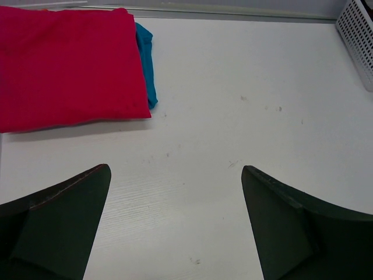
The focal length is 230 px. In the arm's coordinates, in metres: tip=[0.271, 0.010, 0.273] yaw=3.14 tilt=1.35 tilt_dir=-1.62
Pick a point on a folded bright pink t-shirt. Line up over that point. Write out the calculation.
Folded bright pink t-shirt: at (67, 64)
Going straight down, the gripper lands at: (148, 222)
Offset right in the image ~ -0.156 m
Offset up in the image ~ 0.234 m
Image right, in the arm's axes = (cos(yaw), sin(yaw)) = (cos(3.14), sin(3.14)) = (-1.000, 0.002)
Image up, in the arm's axes = (-sin(yaw), cos(yaw)) = (-0.002, -1.000)
Move = offset right * image right + offset up * image up = -0.156 * (-1.000, 0.002) + 0.234 * (-0.002, -1.000) = (0.156, -0.234) m
Target = tip + move = (0.271, 0.010) + (0.156, -0.234) = (0.427, -0.224) m
Length of the move = sqrt(0.156**2 + (-0.234)**2) = 0.281 m
Lined up already (within 0.02 m)? 0.281 >= 0.02, so no
